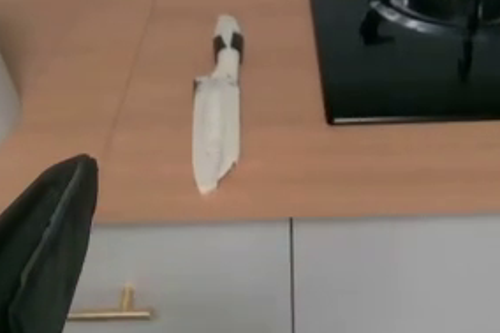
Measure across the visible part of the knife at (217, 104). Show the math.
True size: about 3.9 cm
Edge pixels: (194, 104), (238, 105)
Size in pixels = sqrt((238 - 194)^2 + (105 - 104)^2) = 44 px
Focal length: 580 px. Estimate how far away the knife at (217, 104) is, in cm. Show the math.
Distance from the camera = focal length * true size / size in pixels = 580 * 3.9 / 44 = 51.4 cm
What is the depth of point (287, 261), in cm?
49.2
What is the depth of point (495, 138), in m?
0.477
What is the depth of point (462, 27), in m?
0.602
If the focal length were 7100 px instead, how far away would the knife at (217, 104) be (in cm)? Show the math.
Distance from the camera = focal length * true size / size in pixels = 7100 * 3.9 / 44 = 629.3 cm
